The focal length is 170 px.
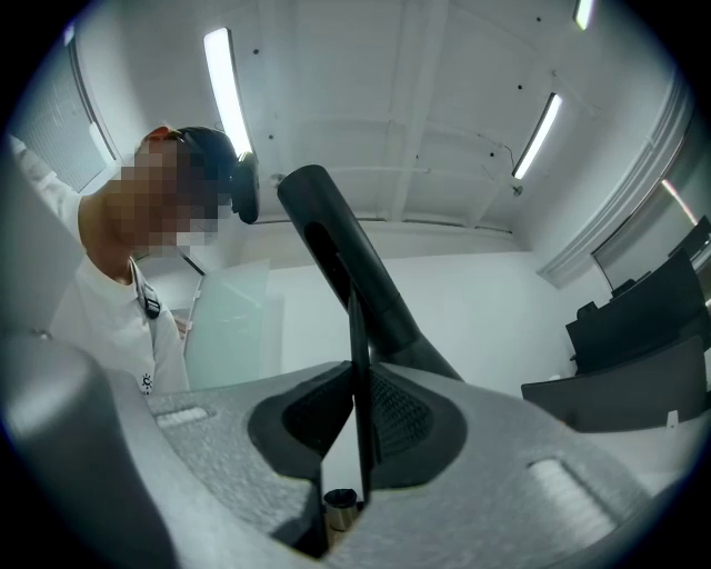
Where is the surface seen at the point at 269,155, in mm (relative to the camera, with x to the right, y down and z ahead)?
(-1143, -1639, 1731)

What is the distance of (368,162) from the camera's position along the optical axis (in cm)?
200.6

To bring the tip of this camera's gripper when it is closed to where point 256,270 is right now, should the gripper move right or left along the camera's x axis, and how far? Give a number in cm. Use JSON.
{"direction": "left", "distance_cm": 96.8}

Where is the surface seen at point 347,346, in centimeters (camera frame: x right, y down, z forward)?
(-9.6, 60.9, 150.9)

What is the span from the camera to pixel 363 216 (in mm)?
2676

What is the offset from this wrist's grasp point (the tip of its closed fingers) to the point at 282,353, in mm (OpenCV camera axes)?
(-704, 641, 1343)

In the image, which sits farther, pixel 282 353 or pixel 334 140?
pixel 334 140

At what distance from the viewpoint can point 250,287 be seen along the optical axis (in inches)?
54.42

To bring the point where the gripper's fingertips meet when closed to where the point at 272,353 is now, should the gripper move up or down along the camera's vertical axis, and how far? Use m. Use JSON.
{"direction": "down", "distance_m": 0.648}

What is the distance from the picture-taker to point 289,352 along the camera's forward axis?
1.459 meters

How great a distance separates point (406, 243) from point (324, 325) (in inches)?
66.28

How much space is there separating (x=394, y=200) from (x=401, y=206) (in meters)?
0.158

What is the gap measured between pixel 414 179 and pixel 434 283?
1.590 m

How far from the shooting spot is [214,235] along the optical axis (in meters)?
1.763

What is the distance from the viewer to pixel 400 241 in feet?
8.124

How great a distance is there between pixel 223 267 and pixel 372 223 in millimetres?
2288

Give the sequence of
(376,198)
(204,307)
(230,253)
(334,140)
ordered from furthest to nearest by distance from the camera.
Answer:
1. (376,198)
2. (230,253)
3. (334,140)
4. (204,307)

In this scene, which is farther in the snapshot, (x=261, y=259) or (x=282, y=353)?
(x=261, y=259)

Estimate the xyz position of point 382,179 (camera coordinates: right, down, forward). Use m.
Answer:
(0.370, -1.492, 2.232)

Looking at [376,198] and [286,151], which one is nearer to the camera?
[286,151]

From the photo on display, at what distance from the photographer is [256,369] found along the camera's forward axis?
3.426 feet

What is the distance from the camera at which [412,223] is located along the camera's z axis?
266.5 centimetres

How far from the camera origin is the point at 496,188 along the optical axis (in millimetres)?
2041

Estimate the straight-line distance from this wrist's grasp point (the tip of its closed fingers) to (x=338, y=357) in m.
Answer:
1.505

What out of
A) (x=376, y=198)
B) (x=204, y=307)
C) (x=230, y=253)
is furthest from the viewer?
(x=376, y=198)

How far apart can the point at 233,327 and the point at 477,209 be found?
12.554 feet

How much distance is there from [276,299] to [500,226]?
4.406m
